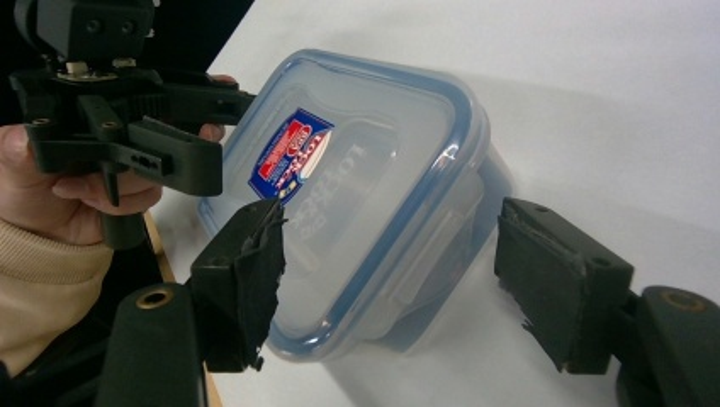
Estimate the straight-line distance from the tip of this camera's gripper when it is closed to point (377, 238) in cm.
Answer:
1.6

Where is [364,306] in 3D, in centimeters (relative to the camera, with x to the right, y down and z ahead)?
(0.2, 2.7, 9.7)

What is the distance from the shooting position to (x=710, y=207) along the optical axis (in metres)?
0.09

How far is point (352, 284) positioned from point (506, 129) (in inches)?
3.47

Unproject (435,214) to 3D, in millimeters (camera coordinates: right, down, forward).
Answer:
(20, 3, 95)

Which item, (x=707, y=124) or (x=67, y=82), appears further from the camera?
(x=67, y=82)

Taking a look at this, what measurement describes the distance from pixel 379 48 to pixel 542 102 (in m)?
0.12

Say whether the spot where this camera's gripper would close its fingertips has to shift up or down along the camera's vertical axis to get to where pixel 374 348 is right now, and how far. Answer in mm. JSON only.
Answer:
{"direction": "down", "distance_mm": 47}

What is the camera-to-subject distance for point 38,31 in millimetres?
182

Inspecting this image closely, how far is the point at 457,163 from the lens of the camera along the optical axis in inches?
3.63

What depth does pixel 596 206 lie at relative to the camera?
0.11 meters

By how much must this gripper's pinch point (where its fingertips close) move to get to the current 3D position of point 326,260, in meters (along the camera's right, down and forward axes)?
(-0.018, 0.008, -0.007)

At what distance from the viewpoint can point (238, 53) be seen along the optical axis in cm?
37.5

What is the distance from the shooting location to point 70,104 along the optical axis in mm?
177

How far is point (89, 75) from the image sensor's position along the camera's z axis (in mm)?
193

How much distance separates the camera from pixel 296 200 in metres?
0.12

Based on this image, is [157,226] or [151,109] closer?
[151,109]

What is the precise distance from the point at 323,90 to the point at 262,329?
0.09m

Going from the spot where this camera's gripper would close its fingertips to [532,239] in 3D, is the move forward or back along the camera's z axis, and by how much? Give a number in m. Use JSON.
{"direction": "back", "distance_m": 0.032}

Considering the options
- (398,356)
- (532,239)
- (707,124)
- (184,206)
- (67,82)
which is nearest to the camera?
(532,239)

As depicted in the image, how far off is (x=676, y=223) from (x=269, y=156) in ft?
0.43

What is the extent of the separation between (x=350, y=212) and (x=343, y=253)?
1.2 centimetres

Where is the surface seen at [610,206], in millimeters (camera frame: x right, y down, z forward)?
(74, 0, 107)

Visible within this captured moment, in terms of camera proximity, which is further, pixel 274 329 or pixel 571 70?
pixel 571 70

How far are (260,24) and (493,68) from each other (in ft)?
0.95

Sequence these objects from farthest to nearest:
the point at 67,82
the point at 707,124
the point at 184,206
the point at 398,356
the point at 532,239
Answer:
the point at 184,206 → the point at 67,82 → the point at 398,356 → the point at 707,124 → the point at 532,239

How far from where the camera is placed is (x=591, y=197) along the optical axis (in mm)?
111
